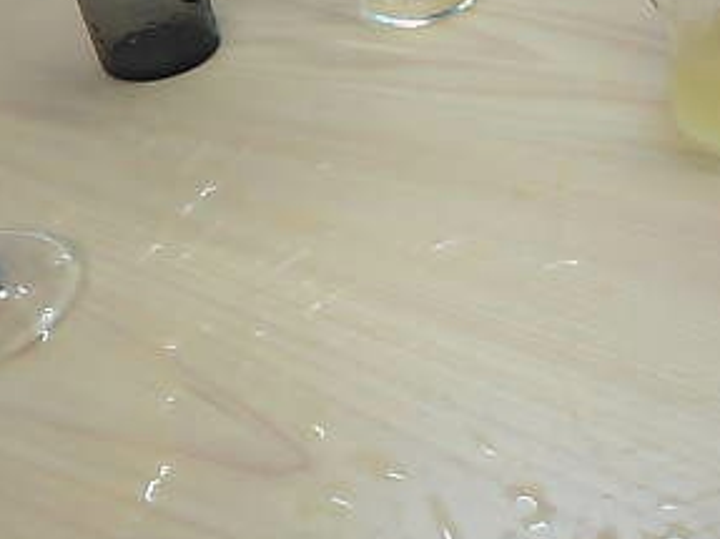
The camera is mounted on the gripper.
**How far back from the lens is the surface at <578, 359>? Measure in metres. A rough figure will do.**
0.29 m, roughly.

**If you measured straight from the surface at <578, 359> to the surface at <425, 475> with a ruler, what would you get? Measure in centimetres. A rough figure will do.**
Roughly 5 cm in a straight line.

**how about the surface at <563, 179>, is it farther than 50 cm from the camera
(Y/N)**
N

